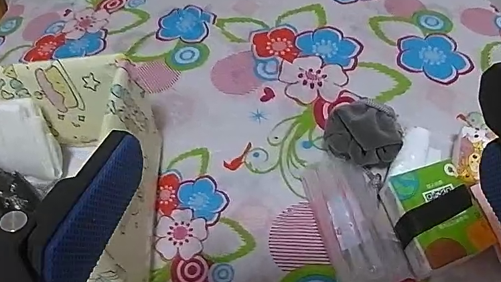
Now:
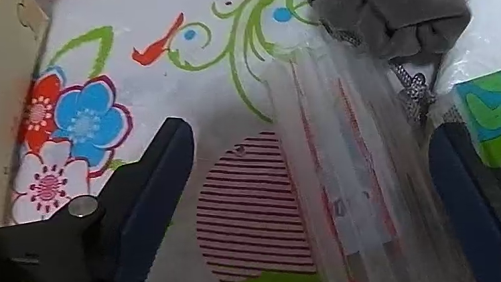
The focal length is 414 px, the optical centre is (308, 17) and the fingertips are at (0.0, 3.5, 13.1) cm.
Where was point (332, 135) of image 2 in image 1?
[336, 202]
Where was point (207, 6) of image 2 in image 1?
[264, 139]
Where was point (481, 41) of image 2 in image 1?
[409, 156]
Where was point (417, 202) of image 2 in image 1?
[373, 227]
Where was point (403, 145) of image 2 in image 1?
[369, 204]
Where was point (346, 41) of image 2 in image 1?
[342, 158]
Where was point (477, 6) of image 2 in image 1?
[407, 139]
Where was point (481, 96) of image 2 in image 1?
[401, 181]
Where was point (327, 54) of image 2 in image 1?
[332, 164]
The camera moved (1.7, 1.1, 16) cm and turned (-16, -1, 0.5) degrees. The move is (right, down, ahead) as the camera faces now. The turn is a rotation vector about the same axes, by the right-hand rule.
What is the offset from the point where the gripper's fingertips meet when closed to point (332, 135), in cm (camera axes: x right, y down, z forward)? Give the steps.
Match in image 1: (336, 202)
Lens distortion: too large to triangulate
Depth ≈ 13.5 cm
Right of the camera ≈ 0.8 cm
Down from the camera ≈ 4.0 cm
Offset = (right, down, depth) - fingertips = (0.8, 4.0, 13.5) - (0.0, 3.5, 13.1) = (0.8, 0.5, 0.4) cm
Between the fingers? yes
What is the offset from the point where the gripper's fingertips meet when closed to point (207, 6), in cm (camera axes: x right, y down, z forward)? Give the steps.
Match in image 1: (264, 139)
Lens distortion: small
Corrected for the turn = (264, 139) rotated by (16, 1, -0.5) degrees = (274, 20)
Disparity in x = 274 - 207 = 67 px
Pixels from centre = 274 - 308 = -34 px
Depth = (focal length * move right - pixels from centre * move ahead) / disparity = (414 * 1.7 - (-34) * 16) / 67 = (703.8 - (-544)) / 67 = 1247.8 / 67 = 18.6 cm
Right of the camera = (x - centre x) * depth / focal length = (207 - 308) * 18.6 / 414 = -4.5 cm
Down from the camera = (y - centre y) * depth / focal length = (6 - 17) * 18.6 / 414 = -0.5 cm
Offset = (right, down, depth) - fingertips = (-4.5, -0.5, 18.6) - (0.0, 3.5, 13.1) = (-4.5, -4.0, 5.5) cm
Between the fingers? no
